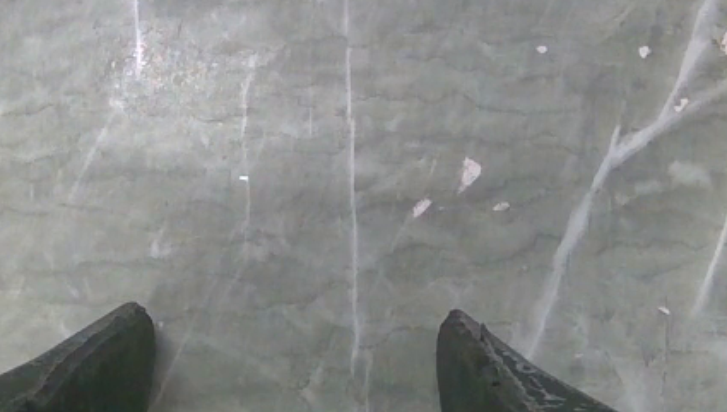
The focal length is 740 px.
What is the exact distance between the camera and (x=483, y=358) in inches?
4.47

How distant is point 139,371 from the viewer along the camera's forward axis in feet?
0.44

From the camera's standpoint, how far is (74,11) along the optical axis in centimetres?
16.4

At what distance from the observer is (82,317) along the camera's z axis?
0.15 m

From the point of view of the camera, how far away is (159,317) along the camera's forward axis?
0.15 metres

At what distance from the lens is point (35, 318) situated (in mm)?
149
